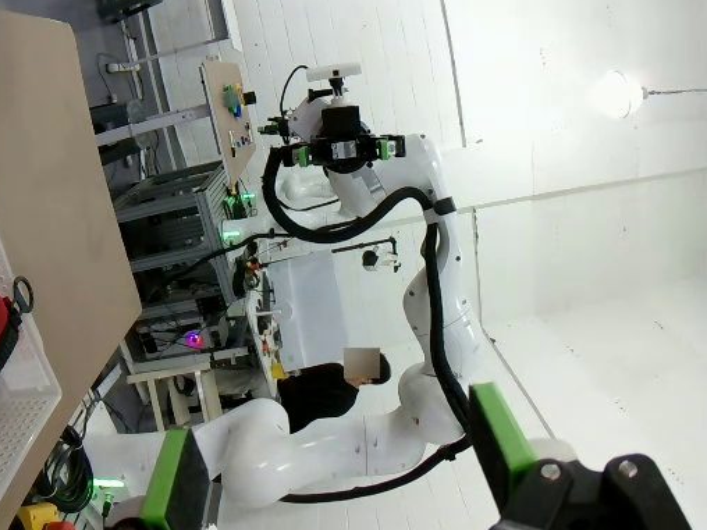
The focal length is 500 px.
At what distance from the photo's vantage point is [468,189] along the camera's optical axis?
14.165 ft

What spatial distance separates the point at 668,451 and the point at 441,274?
116.67 inches

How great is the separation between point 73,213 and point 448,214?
612mm

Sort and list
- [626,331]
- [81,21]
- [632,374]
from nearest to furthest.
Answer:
[81,21] → [632,374] → [626,331]

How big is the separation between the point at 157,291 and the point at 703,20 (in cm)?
524.7

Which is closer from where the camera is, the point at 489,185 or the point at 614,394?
the point at 614,394

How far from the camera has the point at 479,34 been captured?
3.78 m

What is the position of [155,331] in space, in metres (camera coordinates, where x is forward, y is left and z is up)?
(2.746, 1.141, -0.386)

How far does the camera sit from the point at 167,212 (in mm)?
2339

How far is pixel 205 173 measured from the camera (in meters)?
2.67

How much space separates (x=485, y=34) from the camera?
3.78 meters

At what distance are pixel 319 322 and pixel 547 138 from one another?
2.80 metres

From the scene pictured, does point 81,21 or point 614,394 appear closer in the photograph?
point 81,21

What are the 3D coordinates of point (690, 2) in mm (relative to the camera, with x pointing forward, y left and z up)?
(3570, -3262, 2486)

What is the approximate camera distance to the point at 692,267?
458.4cm

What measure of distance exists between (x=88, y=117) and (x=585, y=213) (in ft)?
14.57

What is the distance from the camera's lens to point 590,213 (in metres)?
4.38

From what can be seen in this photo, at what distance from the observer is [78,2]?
7.481 ft

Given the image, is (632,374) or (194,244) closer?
(194,244)

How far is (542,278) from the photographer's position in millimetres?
4631

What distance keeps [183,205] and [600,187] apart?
3705mm

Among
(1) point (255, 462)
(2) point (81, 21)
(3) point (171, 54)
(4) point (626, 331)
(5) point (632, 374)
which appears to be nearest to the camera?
(1) point (255, 462)

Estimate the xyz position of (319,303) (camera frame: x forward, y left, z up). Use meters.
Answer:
(2.580, 0.173, -0.200)
